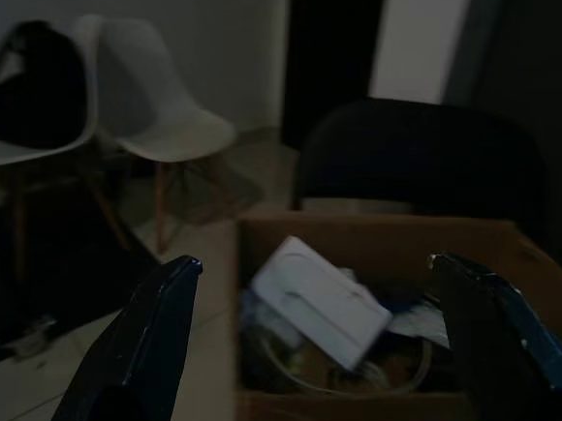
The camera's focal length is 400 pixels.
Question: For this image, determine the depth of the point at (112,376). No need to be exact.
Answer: The point at (112,376) sits about 0.07 m away.

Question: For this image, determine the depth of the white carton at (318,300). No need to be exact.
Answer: The white carton at (318,300) sits about 0.56 m away.

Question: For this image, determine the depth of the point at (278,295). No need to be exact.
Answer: The point at (278,295) sits about 0.57 m away.

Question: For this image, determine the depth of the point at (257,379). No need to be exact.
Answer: The point at (257,379) sits about 0.51 m away.

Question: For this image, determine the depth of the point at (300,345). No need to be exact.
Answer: The point at (300,345) sits about 0.55 m away.

